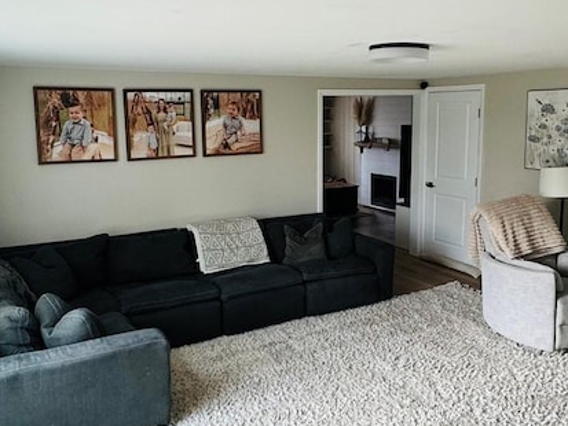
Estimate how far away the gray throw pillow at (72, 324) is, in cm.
281.2
